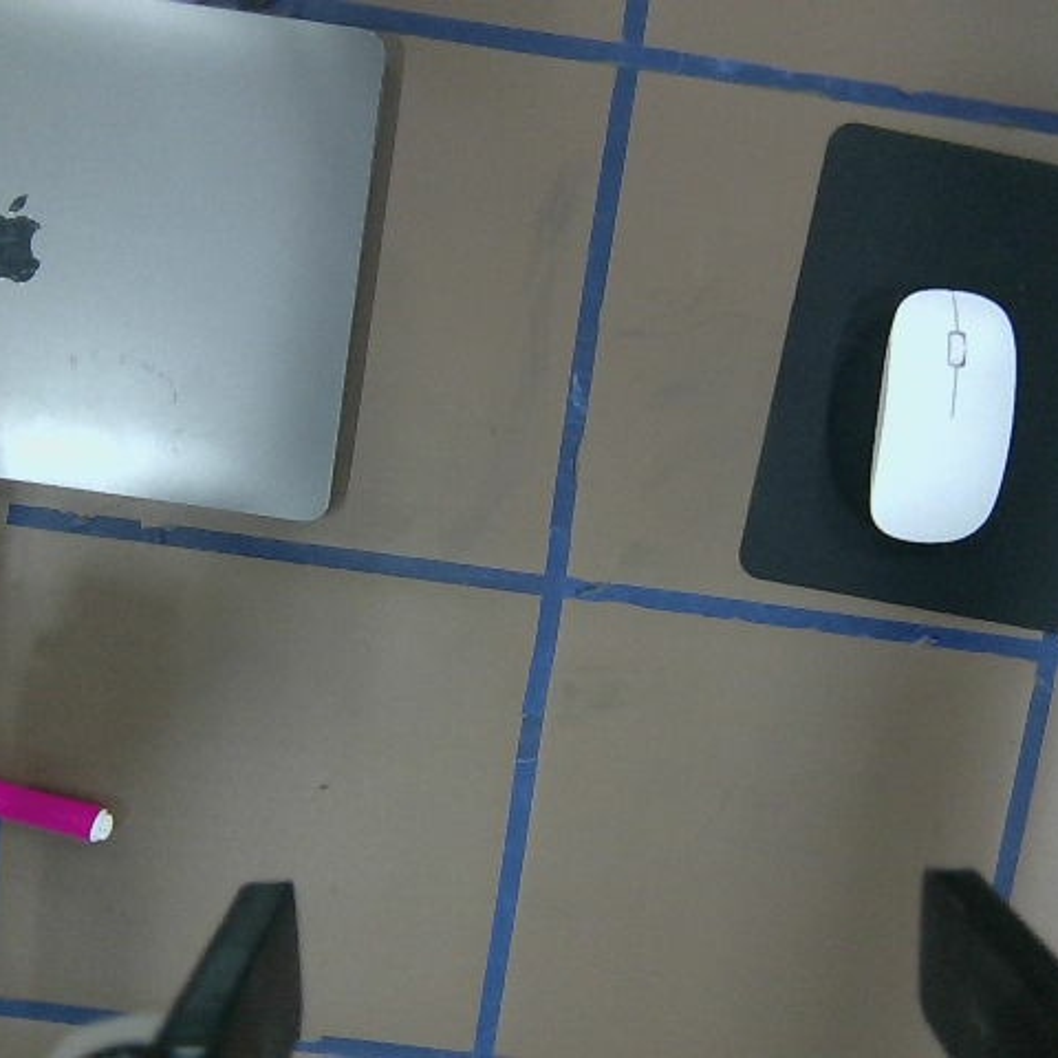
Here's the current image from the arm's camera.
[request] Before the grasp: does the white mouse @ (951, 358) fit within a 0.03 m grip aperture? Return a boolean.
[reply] false
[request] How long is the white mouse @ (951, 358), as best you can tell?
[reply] 0.112 m
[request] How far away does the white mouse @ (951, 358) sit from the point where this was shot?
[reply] 0.442 m
